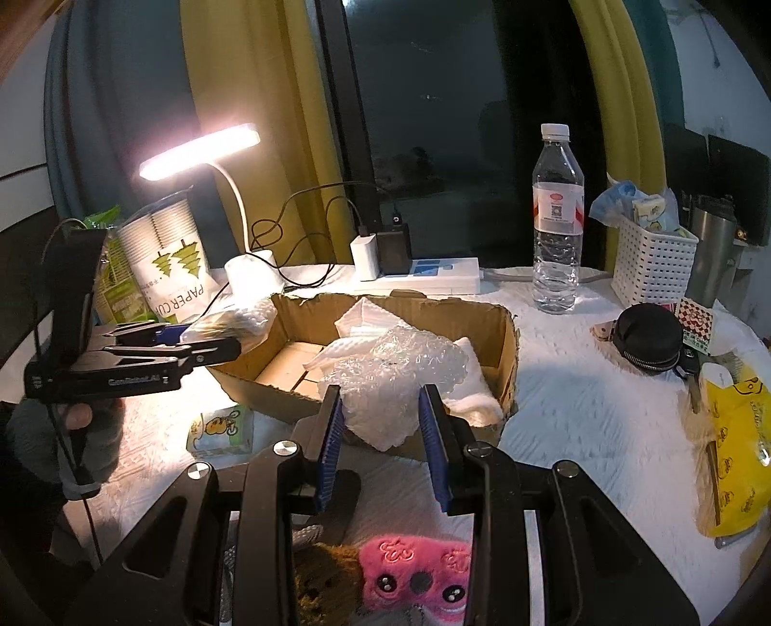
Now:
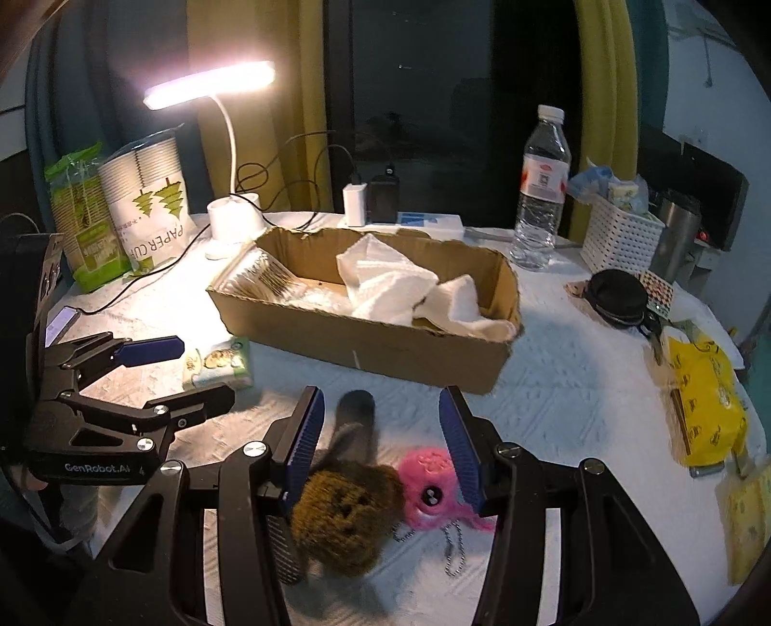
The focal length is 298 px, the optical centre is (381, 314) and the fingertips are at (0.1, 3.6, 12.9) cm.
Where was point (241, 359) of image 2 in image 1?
[237, 428]
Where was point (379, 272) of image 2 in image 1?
[372, 340]
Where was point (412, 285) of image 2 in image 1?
[403, 355]
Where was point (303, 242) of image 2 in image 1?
[303, 308]
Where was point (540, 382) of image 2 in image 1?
[549, 453]
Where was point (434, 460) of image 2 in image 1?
[396, 548]
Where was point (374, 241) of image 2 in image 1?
[368, 305]
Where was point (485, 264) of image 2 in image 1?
[489, 320]
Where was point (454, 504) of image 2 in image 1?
[408, 594]
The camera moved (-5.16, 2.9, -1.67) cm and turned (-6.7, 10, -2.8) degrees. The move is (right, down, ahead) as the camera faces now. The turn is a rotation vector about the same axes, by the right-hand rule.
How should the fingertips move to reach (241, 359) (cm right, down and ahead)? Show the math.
Same point in image 1: (237, 428)
Lens distortion: too large to triangulate
Depth: about 22.5 cm
Right of the camera: about -11.6 cm
Down from the camera: about 3.7 cm
From the fingertips = (right, down, depth) - fingertips = (-11.6, 3.7, 22.5) - (0.1, 3.6, 12.9) = (-11.7, 0.1, 9.6) cm
Would the fingertips close on that exact spot? no
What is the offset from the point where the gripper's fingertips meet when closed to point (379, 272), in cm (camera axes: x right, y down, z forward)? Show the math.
Same point in image 1: (372, 340)
Lens distortion: small
Without the rotation = (372, 340) rotated by (6.7, -10, 2.8) degrees = (319, 303)
Shift in x = 319 - 379 = -60 px
Pixels from centre = 319 - 381 = -62 px
Depth = (focal length * move right - pixels from centre * move ahead) / shift = (298 * (-5.16) - (-62) * (-1.67)) / (-60) = (-1537.68 - 103.54) / (-60) = -1641.22 / (-60) = 27.4 cm
Right of the camera = (x - centre x) * depth / focal length = (379 - 381) * 27.4 / 298 = -0.2 cm
Down from the camera = (y - centre y) * depth / focal length = (272 - 314) * 27.4 / 298 = -3.9 cm
From the fingertips = (right, down, depth) - fingertips = (-0.2, -3.9, 27.4) - (0.1, 3.6, 12.9) = (-0.3, -7.5, 14.5) cm
Would the fingertips close on that exact spot? no
